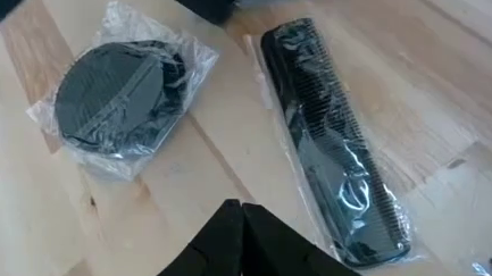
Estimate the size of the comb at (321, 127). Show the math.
Actual size: about 12.7 cm
Edges: (275, 28), (384, 262)
Size in the image = sqrt((384 - 275)^2 + (262 - 28)^2) = 258 px
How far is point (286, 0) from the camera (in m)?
0.206
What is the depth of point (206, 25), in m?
0.223
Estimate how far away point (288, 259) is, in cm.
6.9
